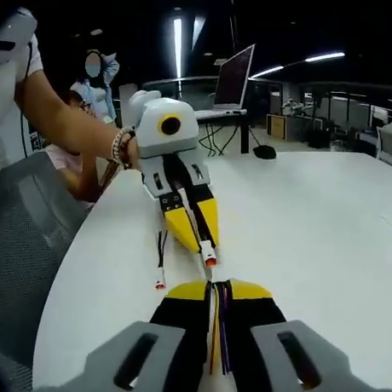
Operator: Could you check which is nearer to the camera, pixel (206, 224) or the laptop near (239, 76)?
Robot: Pixel (206, 224)
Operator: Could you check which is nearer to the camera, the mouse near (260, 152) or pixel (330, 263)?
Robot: Pixel (330, 263)
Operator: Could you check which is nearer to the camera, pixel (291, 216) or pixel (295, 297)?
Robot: Pixel (295, 297)
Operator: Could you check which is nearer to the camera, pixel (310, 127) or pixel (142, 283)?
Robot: Pixel (142, 283)
